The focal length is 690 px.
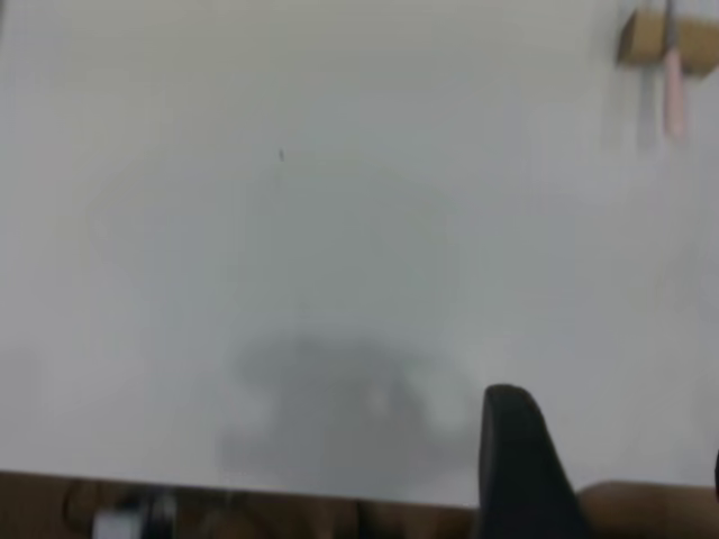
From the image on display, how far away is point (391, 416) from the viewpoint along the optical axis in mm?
460

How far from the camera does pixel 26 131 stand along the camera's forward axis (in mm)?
507

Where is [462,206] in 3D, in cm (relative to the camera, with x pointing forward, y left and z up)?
(48.1, -6.7, 5.0)

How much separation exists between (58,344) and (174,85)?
0.202 metres

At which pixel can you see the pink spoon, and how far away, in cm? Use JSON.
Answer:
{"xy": [672, 97], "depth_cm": 45.6}

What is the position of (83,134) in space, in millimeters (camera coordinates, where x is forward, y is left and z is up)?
(504, 205, 104)

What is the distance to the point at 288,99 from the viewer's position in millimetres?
501

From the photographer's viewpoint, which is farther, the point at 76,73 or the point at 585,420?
the point at 76,73

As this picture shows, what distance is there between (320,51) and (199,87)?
92mm

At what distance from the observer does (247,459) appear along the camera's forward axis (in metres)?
0.461

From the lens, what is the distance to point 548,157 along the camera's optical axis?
484 millimetres

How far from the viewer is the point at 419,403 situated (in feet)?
1.512

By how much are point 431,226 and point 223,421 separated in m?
0.196

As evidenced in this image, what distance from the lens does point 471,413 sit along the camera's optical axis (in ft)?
1.502

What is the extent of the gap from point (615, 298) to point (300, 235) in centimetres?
21.8

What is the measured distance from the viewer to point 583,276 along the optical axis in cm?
46.8
